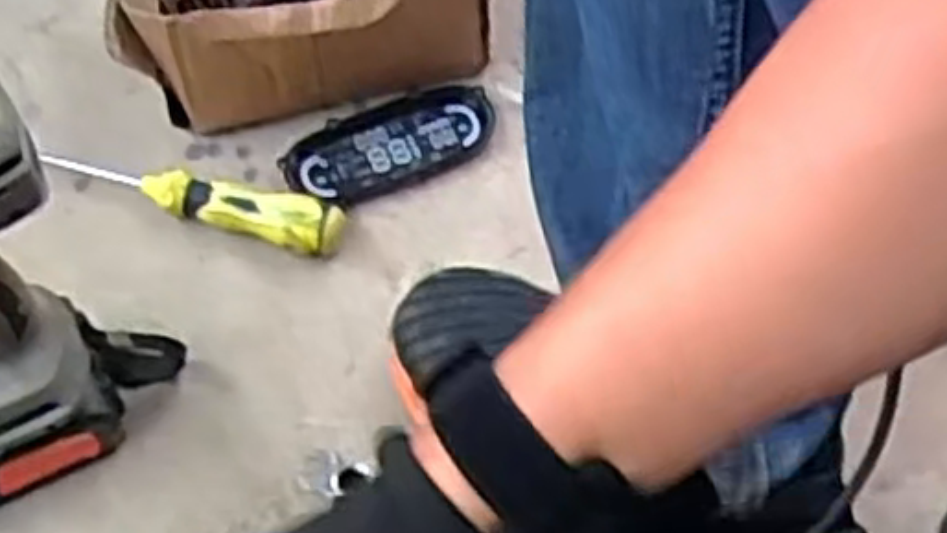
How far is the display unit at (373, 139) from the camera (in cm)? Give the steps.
Edges: (285, 182), (495, 111)
Actual size ≈ 13.4 cm
Size in the image = √((495 - 285)² + (182 - 111)²) = 222 px
Focal length ≈ 1260 px
Depth = focal length · actual size / size in the image = 1260 · 13.4 / 222 = 76.1 cm
